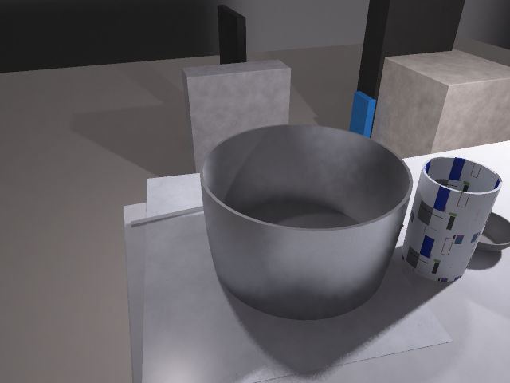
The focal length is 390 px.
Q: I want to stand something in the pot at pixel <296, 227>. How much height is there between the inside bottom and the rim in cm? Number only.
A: 14
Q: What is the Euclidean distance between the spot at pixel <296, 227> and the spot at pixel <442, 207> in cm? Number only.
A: 20
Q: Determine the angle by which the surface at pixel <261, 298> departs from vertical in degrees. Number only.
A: 5
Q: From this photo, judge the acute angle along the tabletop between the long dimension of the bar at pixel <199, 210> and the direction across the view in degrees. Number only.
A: 21
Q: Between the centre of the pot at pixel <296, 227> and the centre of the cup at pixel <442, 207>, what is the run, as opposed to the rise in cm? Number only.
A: 19
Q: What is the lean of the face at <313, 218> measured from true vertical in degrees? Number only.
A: 90
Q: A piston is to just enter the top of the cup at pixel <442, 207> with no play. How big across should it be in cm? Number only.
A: 8
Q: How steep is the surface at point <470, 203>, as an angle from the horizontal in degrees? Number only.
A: 90
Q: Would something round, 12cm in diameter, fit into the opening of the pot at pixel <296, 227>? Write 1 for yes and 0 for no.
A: 1
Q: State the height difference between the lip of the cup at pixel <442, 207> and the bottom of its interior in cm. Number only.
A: 14
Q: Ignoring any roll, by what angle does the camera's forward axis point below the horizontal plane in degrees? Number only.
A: 33
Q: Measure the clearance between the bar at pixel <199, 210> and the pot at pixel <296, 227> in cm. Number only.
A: 4
